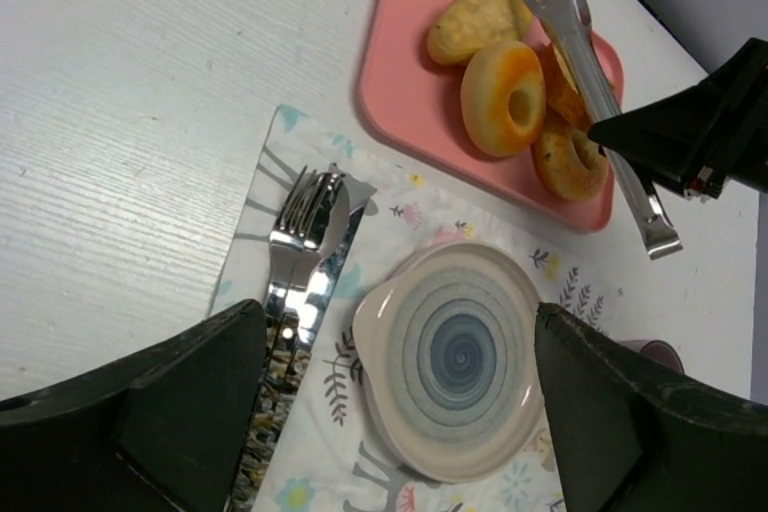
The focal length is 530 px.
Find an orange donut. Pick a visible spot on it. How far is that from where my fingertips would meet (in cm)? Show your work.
Where the fingertips would meet: at (397, 314), depth: about 14.9 cm
Orange donut: at (502, 96), depth: about 40.9 cm
Ahead = object depth - fingertip depth = 40.9 - 14.9 = 26.0 cm
Right of the fingertips: about 7.2 cm
Down from the fingertips: about -14.1 cm
Straight-line distance = sqrt(ahead^2 + right^2 + down^2) = sqrt(26.0^2 + 7.2^2 + (-14.1)^2) = 30.4 cm
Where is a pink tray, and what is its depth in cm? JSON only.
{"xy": [407, 94], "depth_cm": 42.3}
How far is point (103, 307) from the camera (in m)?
0.290
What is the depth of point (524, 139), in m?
0.445
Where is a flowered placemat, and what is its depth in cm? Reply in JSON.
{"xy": [334, 474], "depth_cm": 35.5}
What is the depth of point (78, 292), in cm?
28.4
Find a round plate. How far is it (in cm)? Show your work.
Location: (443, 334)
Opposite edges: (443, 245), (452, 481)
Size in the image = sqrt((452 - 443)^2 + (481 - 245)^2) = 236 px
True size: about 18.0 cm
Distance = focal length * true size / size in the image = 530 * 18.0 / 236 = 40.4 cm
